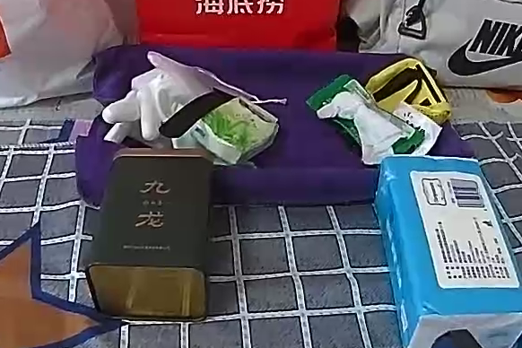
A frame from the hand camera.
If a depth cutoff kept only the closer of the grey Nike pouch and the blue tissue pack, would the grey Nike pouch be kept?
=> No
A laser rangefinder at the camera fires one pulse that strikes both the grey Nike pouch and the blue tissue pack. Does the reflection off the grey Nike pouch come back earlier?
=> No
